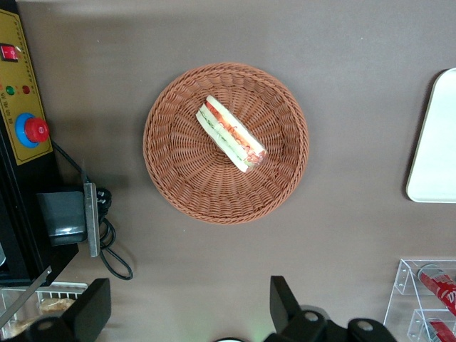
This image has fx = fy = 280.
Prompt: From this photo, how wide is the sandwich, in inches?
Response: 2.0 inches

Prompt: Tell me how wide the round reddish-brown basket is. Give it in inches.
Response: 11.4 inches

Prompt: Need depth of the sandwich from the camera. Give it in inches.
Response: 17.2 inches

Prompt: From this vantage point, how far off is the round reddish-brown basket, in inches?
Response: 21.1 inches

